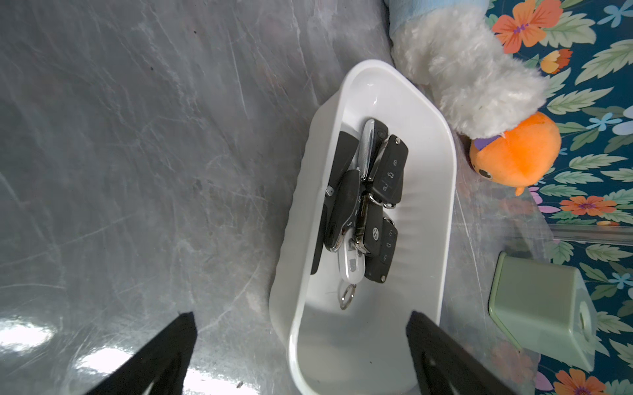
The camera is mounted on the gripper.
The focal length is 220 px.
Query: The gripper needs to line up with the car key at (376, 264); what side-to-side move does that take? Round it.
Result: 8 centimetres right
Query: How should I move, left or right, to get my gripper in line with the orange plush?
Result: Right
